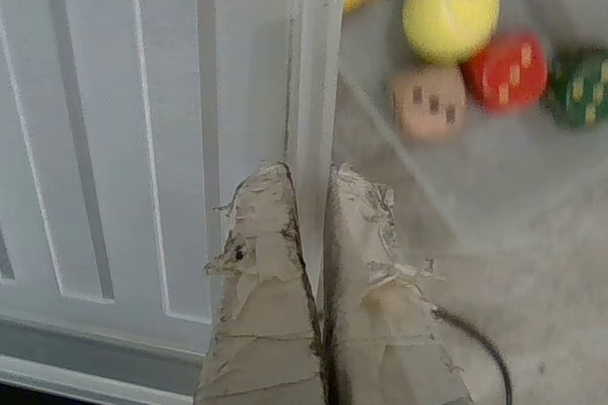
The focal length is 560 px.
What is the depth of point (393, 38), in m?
0.426
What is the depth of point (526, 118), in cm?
44.6
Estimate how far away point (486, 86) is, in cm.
39.2
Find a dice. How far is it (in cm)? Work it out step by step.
Position in the image: (428, 90)
Edge pixels: (424, 69), (435, 141)
Size in pixels = sqrt((435 - 424)^2 + (141 - 69)^2) = 73 px
Real size ≈ 5.2 cm
Distance from the camera = focal length * real size / size in pixels = 560 * 5.2 / 73 = 39.9 cm
